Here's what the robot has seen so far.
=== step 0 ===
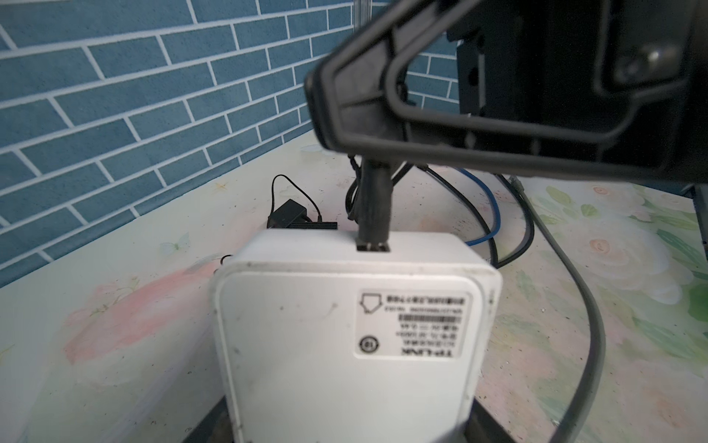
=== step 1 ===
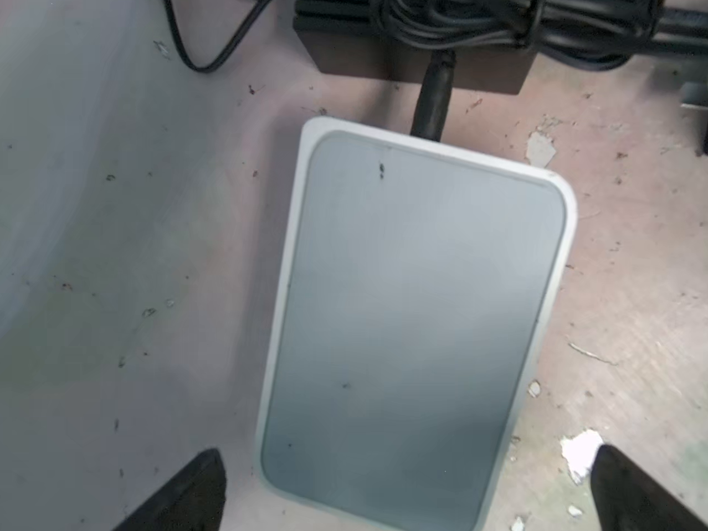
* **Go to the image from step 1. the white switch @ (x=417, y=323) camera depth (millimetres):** 98
